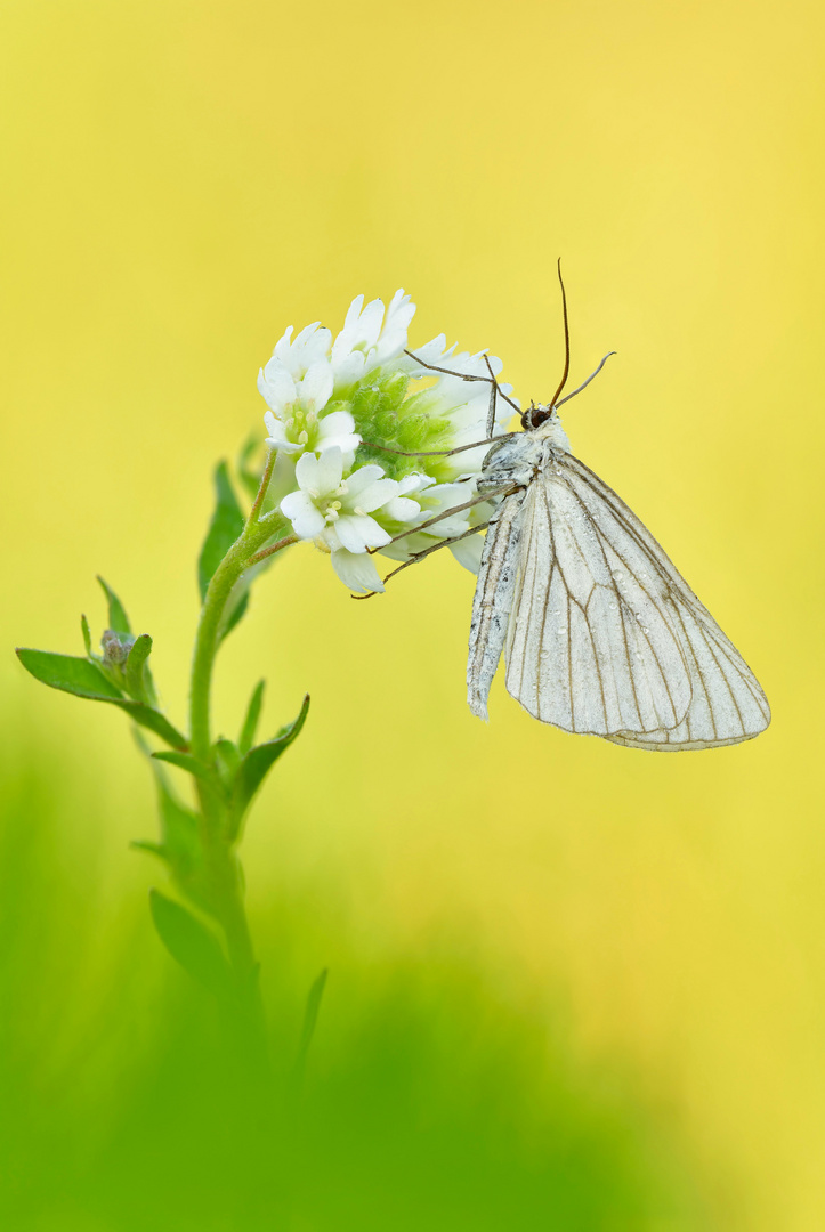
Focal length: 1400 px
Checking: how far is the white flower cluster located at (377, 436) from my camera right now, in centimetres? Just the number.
8.5
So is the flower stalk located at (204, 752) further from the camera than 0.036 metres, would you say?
Yes
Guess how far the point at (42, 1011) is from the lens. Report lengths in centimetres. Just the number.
5.8
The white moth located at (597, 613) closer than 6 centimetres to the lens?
No
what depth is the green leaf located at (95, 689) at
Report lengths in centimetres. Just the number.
8.1
